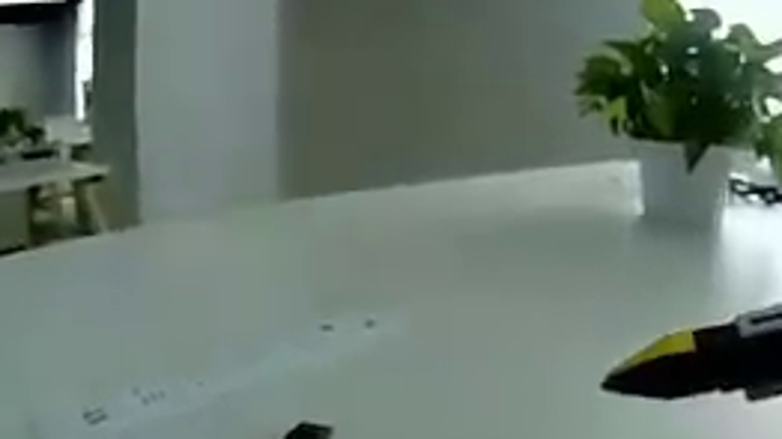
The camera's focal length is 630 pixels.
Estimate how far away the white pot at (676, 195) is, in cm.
98.0
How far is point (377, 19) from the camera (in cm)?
310.5
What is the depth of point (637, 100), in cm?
95.7
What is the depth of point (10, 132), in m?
3.85
